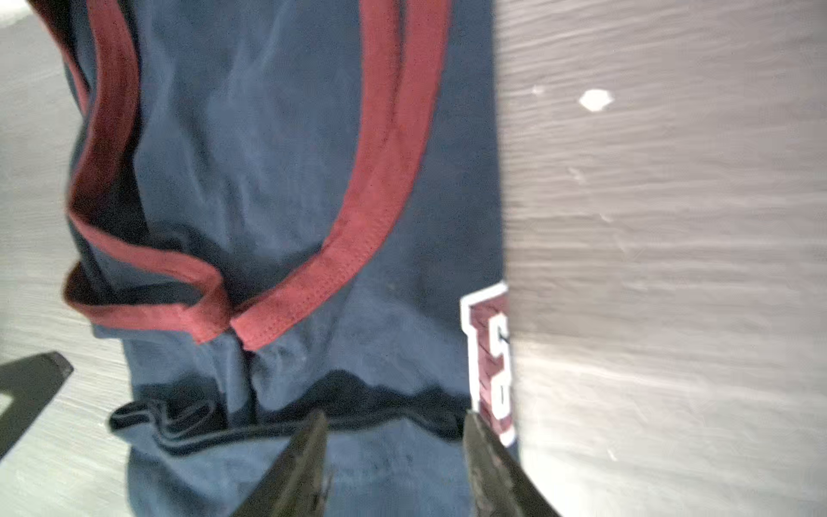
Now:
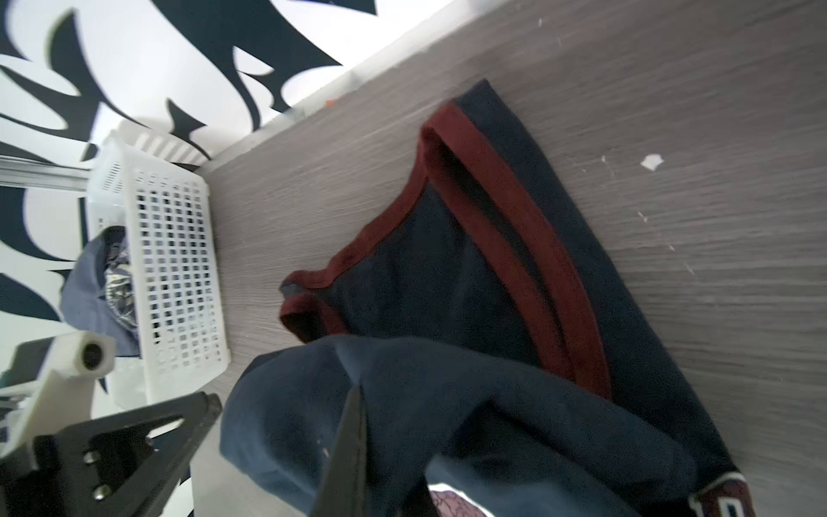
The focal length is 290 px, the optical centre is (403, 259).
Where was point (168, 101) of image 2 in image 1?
out of view
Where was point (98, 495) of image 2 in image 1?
out of view
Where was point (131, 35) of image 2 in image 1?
out of view
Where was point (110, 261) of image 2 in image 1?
out of view
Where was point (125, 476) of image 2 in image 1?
out of view
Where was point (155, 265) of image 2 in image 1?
out of view
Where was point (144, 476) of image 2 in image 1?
out of view
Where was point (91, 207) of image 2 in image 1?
out of view
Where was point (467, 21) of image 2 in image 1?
out of view
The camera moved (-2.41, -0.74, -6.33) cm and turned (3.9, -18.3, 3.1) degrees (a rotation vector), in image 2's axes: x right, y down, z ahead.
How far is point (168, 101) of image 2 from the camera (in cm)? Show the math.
Match in image 1: out of view, so can't triangulate
Depth by eye: about 33.8 cm
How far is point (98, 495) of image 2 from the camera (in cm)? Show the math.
Match in image 1: out of view, so can't triangulate
Depth by eye: about 16.4 cm
